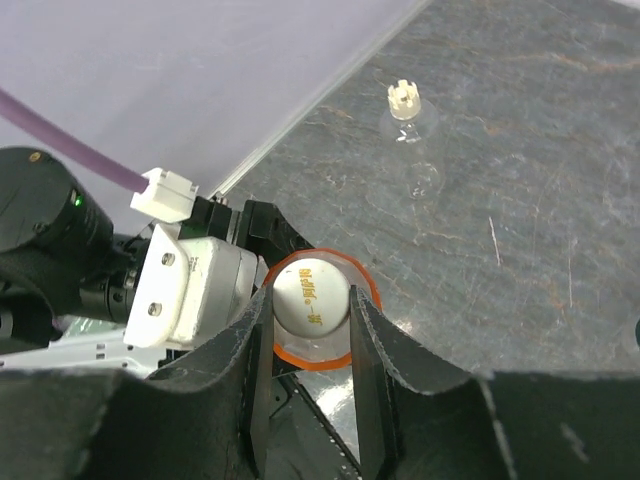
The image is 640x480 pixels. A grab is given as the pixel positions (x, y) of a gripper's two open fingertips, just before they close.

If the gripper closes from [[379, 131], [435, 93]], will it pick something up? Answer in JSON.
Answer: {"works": true}

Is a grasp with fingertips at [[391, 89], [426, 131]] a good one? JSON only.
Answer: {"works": true}

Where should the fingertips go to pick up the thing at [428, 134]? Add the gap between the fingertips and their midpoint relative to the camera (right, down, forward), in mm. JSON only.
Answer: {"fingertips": [[379, 118], [429, 96]], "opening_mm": 59, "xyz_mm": [95, -148, 432]}

